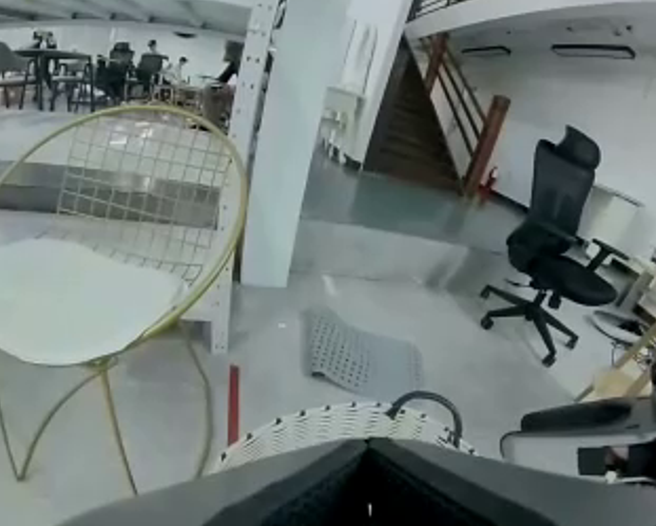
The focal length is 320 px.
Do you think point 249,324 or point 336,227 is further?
point 336,227

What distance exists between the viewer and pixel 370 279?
1.76 metres

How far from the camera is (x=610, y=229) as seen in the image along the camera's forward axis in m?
2.53

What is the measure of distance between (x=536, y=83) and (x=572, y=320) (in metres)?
3.98

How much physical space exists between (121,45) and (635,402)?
7729mm

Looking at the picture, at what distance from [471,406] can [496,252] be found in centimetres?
117.6

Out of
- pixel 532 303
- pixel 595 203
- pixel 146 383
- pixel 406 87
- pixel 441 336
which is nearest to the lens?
pixel 146 383

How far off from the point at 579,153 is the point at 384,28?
248.4 centimetres

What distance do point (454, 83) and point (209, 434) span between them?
5127 millimetres

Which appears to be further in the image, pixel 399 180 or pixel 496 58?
pixel 496 58

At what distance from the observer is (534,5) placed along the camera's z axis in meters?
2.62

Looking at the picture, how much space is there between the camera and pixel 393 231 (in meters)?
1.70

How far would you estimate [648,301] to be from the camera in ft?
7.70

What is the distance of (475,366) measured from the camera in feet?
4.11

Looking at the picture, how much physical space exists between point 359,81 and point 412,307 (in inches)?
113.05

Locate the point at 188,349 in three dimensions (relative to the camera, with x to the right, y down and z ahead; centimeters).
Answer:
(-47.1, 28.6, 101.9)

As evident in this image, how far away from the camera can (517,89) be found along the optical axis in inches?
168.76

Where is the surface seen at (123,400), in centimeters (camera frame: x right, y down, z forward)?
(-58.3, 37.7, 78.5)

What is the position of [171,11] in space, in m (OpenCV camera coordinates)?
(-0.491, -0.768, 0.803)

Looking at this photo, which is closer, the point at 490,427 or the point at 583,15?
the point at 490,427

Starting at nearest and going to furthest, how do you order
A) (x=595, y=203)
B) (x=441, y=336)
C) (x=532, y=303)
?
(x=441, y=336)
(x=532, y=303)
(x=595, y=203)

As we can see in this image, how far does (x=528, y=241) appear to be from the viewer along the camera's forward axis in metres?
1.40

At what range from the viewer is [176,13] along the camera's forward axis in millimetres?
835
